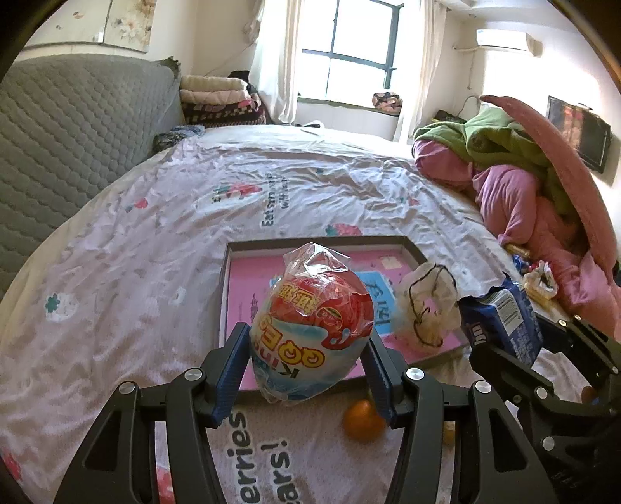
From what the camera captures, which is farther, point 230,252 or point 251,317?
point 230,252

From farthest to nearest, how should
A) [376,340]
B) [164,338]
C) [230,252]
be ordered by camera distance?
1. [230,252]
2. [164,338]
3. [376,340]

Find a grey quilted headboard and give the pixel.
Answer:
(70, 128)

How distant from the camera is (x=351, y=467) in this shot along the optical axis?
0.152 m

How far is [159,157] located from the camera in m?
0.760

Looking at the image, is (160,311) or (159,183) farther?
(159,183)

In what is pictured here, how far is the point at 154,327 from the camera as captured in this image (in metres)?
0.242

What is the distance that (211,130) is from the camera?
4.198 feet

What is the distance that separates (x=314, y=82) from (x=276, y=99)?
105.5 cm

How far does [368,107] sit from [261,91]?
127.0cm

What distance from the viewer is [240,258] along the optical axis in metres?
0.359

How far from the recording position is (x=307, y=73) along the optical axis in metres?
2.462

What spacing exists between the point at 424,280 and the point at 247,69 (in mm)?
2702

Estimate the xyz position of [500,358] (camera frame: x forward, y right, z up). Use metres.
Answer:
(0.084, 0.097, -0.046)

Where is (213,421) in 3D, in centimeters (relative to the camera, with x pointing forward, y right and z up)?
(6.2, -3.1, -5.1)

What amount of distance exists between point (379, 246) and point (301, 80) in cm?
323.1

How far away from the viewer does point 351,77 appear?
8.385 ft

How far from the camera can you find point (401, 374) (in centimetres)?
7.8

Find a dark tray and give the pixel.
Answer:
(310, 241)
